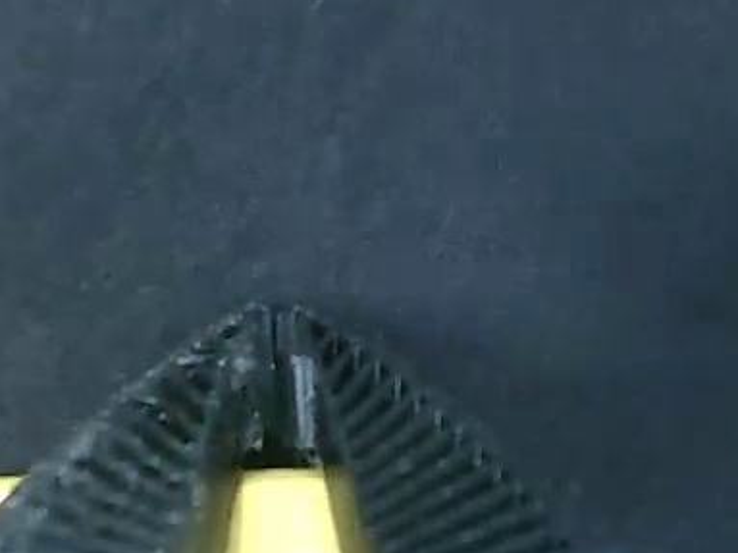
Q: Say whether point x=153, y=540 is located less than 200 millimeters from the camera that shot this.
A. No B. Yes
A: B
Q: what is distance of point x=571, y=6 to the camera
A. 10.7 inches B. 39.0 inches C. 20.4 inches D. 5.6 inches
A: D
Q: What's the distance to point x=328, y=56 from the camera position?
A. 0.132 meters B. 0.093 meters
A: A
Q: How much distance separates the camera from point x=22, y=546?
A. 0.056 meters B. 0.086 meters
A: B
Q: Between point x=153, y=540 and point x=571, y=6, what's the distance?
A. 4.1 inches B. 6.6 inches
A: A
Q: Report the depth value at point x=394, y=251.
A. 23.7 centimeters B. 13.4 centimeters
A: B
